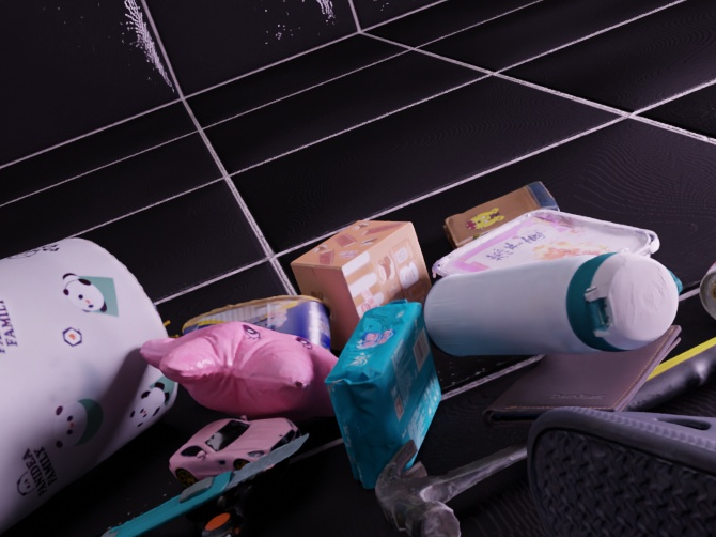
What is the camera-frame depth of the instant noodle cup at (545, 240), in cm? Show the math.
Edge pixels: (432, 265), (659, 241)
Actual size parallel to the image plane ≈ 19.8 cm
Size in the image = sqrt((659 - 432)^2 + (265 - 241)^2) = 228 px
Focal length ≈ 980 px
Depth = focal length * actual size / size in the image = 980 * 19.8 / 228 = 85.1 cm
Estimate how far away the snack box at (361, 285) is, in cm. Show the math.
Edge pixels: (300, 294), (413, 227)
Actual size parallel to the image plane ≈ 12.3 cm
Size in the image = sqrt((413 - 300)^2 + (294 - 227)^2) = 131 px
Depth = focal length * actual size / size in the image = 980 * 12.3 / 131 = 92.0 cm
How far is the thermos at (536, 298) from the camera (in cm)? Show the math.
Edge pixels: (423, 312), (678, 298)
Actual size parallel to the image plane ≈ 17.8 cm
Size in the image = sqrt((678 - 423)^2 + (312 - 298)^2) = 255 px
Depth = focal length * actual size / size in the image = 980 * 17.8 / 255 = 68.4 cm
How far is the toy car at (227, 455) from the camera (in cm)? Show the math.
Edge pixels: (168, 465), (294, 423)
Actual size parallel to the image plane ≈ 9.9 cm
Size in the image = sqrt((294 - 168)^2 + (465 - 423)^2) = 133 px
Depth = focal length * actual size / size in the image = 980 * 9.9 / 133 = 72.9 cm
